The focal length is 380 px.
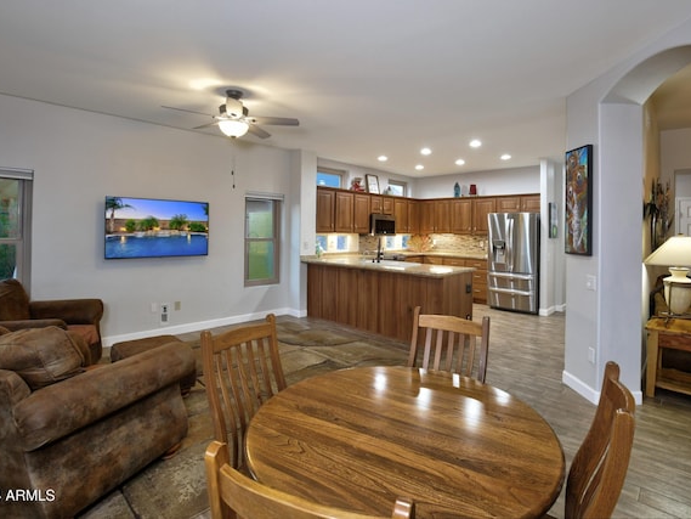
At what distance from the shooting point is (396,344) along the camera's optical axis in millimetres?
4952

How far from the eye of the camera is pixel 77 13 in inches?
96.3

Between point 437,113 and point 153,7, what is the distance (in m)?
2.88

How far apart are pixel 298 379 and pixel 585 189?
10.1 feet

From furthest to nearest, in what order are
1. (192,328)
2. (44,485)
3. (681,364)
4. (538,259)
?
1. (538,259)
2. (192,328)
3. (681,364)
4. (44,485)

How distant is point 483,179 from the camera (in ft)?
26.6

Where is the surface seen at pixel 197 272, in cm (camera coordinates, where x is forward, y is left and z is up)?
(535, 206, -19)

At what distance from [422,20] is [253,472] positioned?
2.60 meters

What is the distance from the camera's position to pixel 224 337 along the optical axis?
168 centimetres

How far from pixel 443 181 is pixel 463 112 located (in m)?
4.78

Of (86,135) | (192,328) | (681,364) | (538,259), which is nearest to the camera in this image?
(681,364)

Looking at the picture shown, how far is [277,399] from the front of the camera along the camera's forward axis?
1500 millimetres

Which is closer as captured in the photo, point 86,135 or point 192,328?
point 86,135

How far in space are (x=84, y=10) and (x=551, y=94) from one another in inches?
149

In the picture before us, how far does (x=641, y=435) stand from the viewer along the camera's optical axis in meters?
2.61

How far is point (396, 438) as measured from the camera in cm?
122

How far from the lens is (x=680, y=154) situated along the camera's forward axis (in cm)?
454

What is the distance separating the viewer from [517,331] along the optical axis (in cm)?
561

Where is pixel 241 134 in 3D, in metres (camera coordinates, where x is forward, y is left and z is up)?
(3.67, 1.00, 1.20)

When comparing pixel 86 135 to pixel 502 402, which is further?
pixel 86 135

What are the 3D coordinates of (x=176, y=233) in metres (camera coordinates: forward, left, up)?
(5.04, 2.21, 0.33)

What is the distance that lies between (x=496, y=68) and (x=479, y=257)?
5.36 metres

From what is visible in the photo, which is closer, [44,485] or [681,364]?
[44,485]
